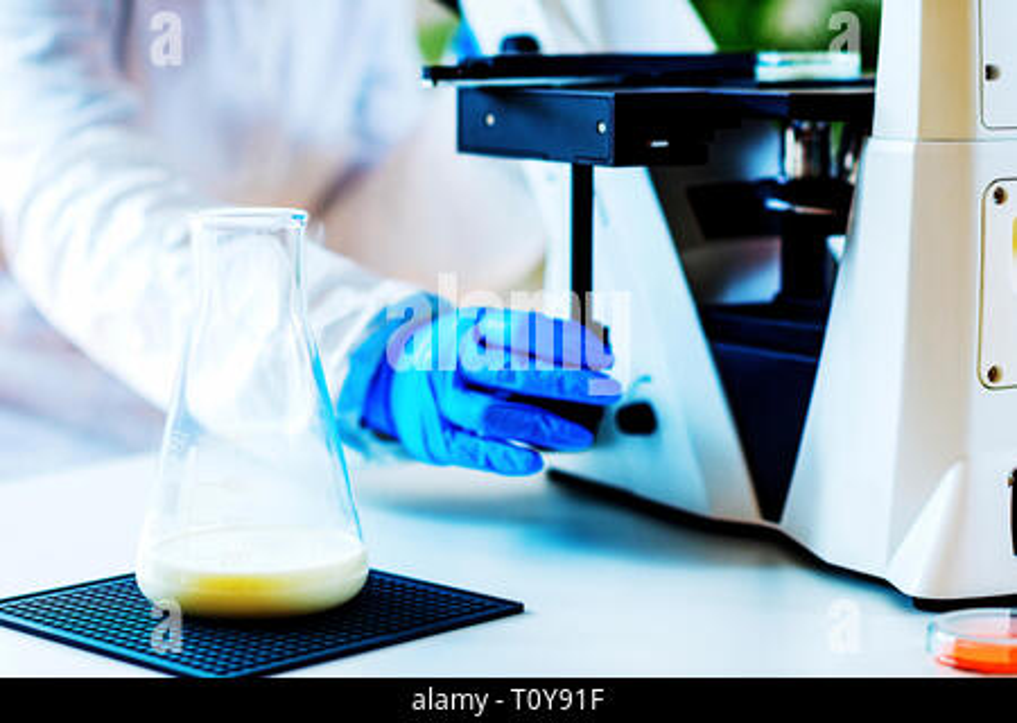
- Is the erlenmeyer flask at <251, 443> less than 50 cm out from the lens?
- No.
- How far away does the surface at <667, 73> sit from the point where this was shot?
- The depth at the surface at <667, 73> is 126.3 cm.
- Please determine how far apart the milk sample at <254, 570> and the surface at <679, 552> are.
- Straight-line distance, the milk sample at <254, 570> to the surface at <679, 552>: 25.2 cm.
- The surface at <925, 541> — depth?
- The surface at <925, 541> appears at a camera distance of 109.0 cm.
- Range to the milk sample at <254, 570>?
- In this image, the depth of the milk sample at <254, 570> is roughly 102.6 cm.
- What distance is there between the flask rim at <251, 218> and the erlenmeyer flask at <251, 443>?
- Straight-line distance, the flask rim at <251, 218> to the erlenmeyer flask at <251, 443>: 9.6 cm.
